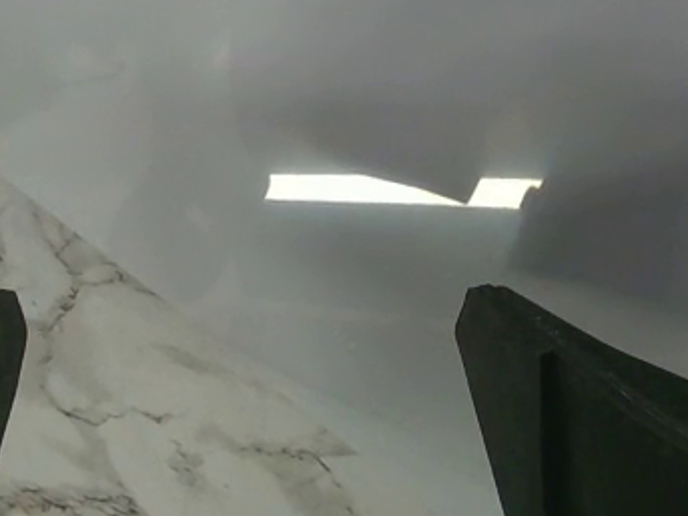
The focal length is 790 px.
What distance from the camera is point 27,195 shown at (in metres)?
0.23

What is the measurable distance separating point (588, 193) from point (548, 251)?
0.050 ft

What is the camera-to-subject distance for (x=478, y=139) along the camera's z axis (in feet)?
0.53

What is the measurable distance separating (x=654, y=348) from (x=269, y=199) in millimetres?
90

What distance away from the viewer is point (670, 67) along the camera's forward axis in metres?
0.14

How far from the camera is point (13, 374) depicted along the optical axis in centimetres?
14.2

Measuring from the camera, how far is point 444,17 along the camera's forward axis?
0.504 feet

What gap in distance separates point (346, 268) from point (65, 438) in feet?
0.48

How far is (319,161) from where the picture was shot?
0.18 metres

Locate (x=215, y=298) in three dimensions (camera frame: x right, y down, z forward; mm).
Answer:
(-35, 11, 214)

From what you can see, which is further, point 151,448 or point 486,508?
point 151,448

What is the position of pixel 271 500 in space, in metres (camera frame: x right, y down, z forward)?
(-0.022, 0.072, 0.239)

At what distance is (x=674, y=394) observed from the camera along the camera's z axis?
9.6cm

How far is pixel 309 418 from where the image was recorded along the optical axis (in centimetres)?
21.7

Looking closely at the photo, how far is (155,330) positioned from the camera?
232mm

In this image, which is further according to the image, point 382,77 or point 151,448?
point 151,448

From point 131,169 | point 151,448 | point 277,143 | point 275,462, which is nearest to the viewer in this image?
point 277,143

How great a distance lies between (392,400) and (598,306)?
5.9 centimetres

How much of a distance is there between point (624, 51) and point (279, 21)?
7.1cm

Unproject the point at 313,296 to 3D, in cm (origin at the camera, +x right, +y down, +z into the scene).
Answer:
(-0.8, 0.9, 19.8)

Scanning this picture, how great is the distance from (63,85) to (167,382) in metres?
0.09

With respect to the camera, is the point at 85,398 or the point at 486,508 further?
the point at 85,398

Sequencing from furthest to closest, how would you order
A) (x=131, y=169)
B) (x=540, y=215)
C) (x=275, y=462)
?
(x=275, y=462), (x=131, y=169), (x=540, y=215)
